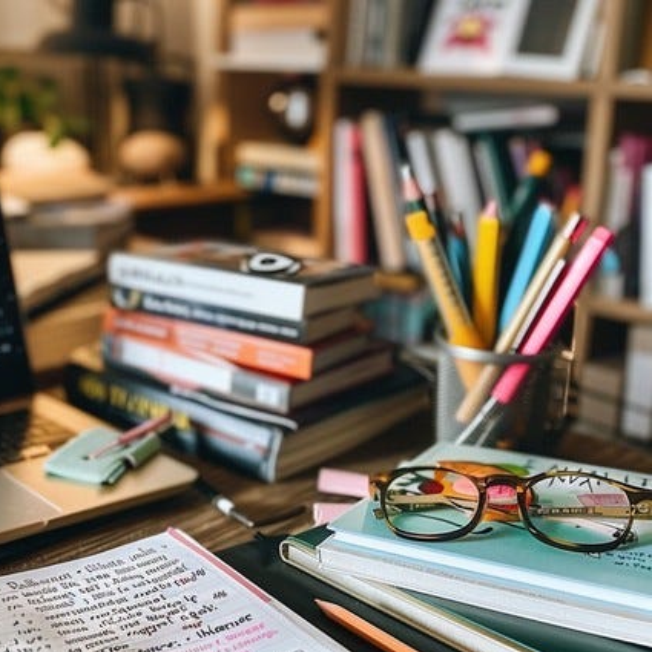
- For my lab report, what is the width of the pink marker located at (543, 327)?
- roughly 1.3 cm
- Compute the real length of the pink marker located at (543, 327).
- roughly 14.6 cm
- Camera distance of the pink marker located at (543, 327)?
- roughly 94.4 cm
